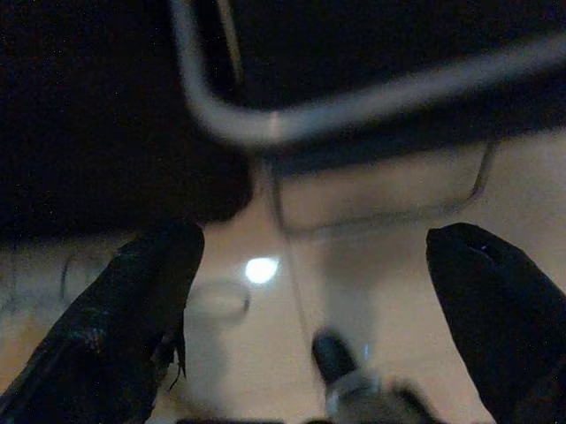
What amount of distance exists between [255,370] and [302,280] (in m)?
0.181

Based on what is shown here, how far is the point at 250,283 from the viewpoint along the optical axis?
679 millimetres

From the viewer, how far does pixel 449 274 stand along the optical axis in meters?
0.089

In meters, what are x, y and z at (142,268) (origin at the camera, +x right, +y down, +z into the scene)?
(-0.028, 0.011, 0.071)

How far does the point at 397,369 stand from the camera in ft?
2.036

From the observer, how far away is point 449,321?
3.58 inches

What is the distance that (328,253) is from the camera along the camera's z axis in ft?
2.224

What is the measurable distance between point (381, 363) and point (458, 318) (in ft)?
1.981

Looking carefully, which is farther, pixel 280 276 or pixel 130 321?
pixel 280 276

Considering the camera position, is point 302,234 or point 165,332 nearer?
point 165,332

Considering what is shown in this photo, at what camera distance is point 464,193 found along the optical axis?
676 mm

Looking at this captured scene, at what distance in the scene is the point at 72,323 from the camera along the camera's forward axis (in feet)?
0.198

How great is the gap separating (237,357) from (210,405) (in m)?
0.092

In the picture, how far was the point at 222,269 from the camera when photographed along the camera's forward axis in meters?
0.688

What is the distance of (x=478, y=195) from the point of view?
0.675 metres

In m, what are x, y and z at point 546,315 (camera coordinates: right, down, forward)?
(0.046, 0.018, 0.063)

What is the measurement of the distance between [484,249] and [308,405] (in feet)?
2.080

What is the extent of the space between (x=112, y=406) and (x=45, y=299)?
778mm

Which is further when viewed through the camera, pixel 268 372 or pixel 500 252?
pixel 268 372

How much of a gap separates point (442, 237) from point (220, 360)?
2.095 ft

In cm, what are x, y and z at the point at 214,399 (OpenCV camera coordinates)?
(-12.7, 33.5, 63.7)
